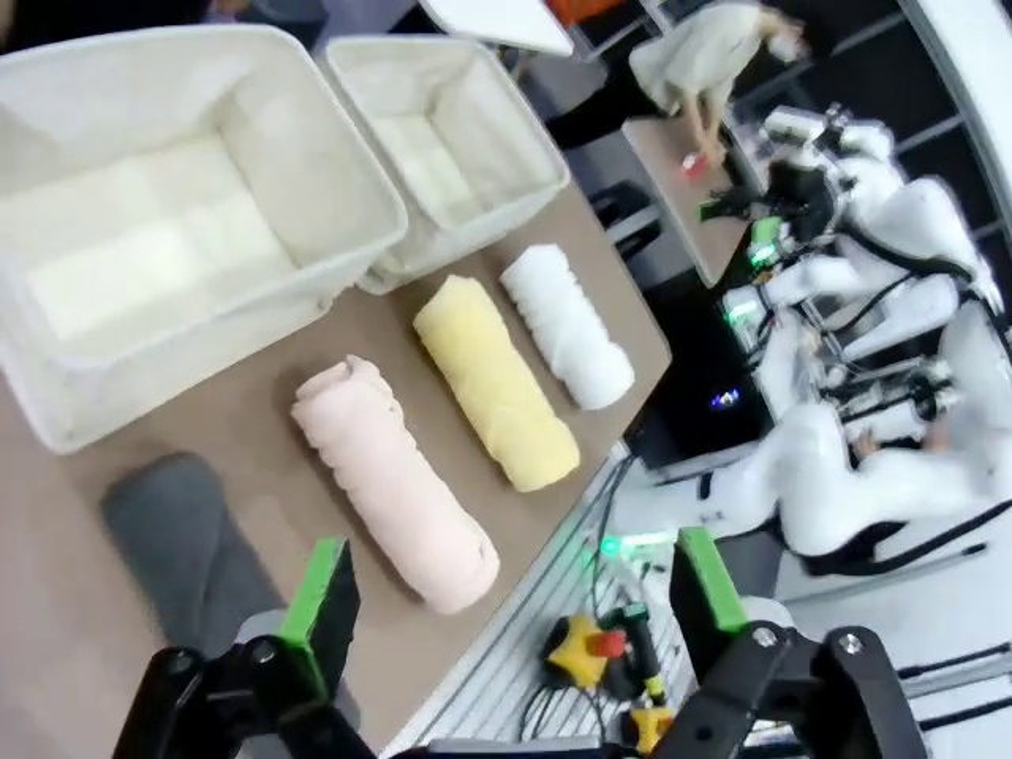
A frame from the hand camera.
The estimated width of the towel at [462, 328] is 7.3 centimeters.
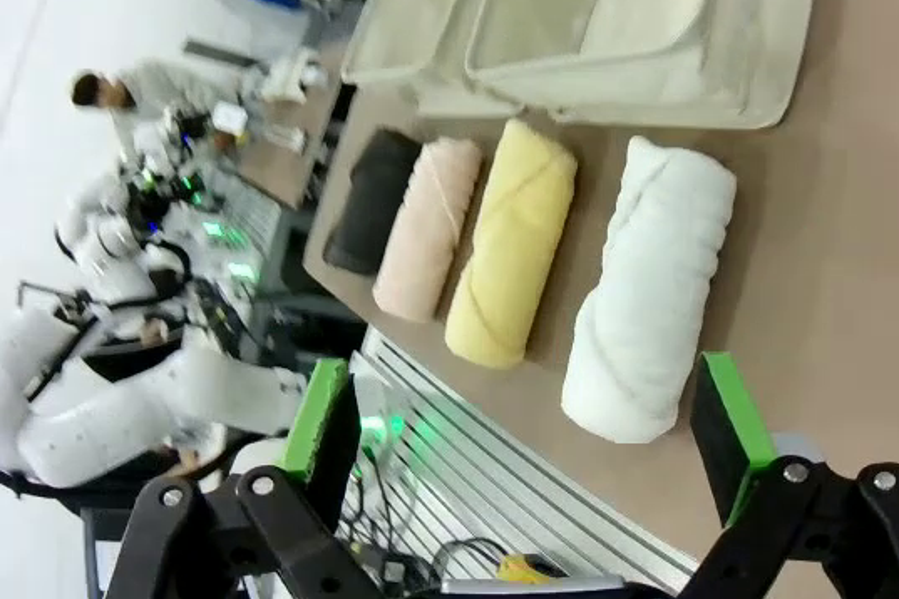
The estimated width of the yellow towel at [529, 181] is 7.2 centimeters.
